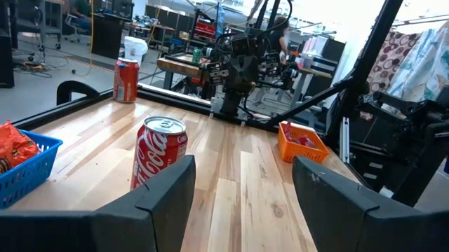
[INFO] depth to the red drink can at (127, 66): 0.63m
[INFO] the red drink can at (127, 66) measured length: 0.12m
